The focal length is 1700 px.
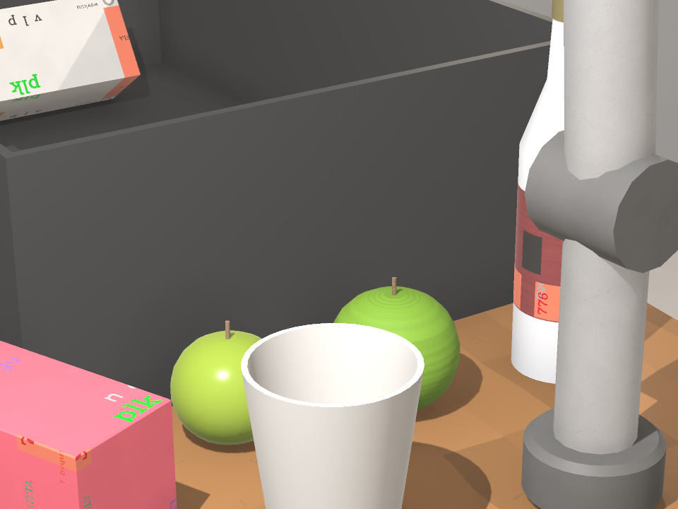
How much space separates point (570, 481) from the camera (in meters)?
0.850

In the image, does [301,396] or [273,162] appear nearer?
[301,396]

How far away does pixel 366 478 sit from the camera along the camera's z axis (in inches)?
31.06

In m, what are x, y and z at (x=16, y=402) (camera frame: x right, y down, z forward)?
(-0.155, 0.071, 0.818)

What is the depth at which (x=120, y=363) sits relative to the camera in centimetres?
94.8

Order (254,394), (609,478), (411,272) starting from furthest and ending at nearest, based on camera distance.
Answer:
(411,272)
(609,478)
(254,394)

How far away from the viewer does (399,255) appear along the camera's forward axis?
1036mm

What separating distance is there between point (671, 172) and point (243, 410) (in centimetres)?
26.3

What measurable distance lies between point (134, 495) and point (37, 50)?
66.0cm

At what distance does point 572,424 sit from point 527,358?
0.151 m

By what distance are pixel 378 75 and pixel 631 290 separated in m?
0.495

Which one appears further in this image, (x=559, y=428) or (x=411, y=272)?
(x=411, y=272)

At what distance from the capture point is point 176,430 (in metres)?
0.952

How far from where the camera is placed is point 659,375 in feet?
3.315

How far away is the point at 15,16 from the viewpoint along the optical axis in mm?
1389

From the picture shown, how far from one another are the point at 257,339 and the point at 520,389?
0.552 feet

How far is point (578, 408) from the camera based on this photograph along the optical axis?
2.790ft

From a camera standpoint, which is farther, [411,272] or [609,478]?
[411,272]

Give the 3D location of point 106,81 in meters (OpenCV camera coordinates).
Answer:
(-0.194, -0.144, 1.416)

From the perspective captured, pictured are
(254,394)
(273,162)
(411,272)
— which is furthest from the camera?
(411,272)

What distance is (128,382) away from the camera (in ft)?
3.136

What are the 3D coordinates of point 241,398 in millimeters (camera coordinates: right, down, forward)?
(-52, 77, 904)

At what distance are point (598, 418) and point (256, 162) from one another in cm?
24.5
